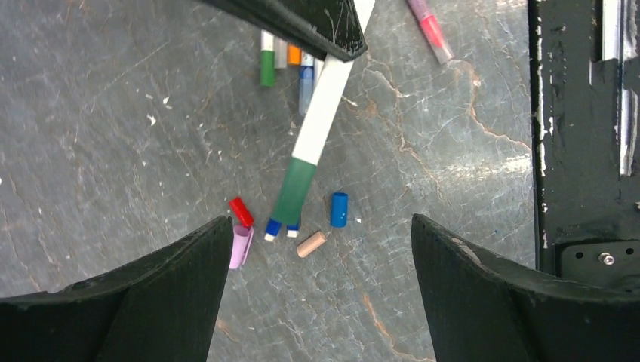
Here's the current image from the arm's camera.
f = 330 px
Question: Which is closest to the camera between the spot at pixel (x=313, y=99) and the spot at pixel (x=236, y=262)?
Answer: Pretty sure it's the spot at pixel (x=313, y=99).

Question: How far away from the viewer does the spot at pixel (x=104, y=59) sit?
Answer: Depth: 31.6 centimeters.

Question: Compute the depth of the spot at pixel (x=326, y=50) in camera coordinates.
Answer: It's about 14.3 centimeters away.

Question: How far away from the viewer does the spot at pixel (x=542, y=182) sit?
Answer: I'd estimate 29.0 centimeters.

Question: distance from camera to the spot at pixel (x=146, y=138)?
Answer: About 32.8 centimeters.

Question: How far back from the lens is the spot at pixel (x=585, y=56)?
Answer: I'd say 26.5 centimeters.

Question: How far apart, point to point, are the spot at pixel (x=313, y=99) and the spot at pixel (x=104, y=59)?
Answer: Best guess: 28.0 centimeters.

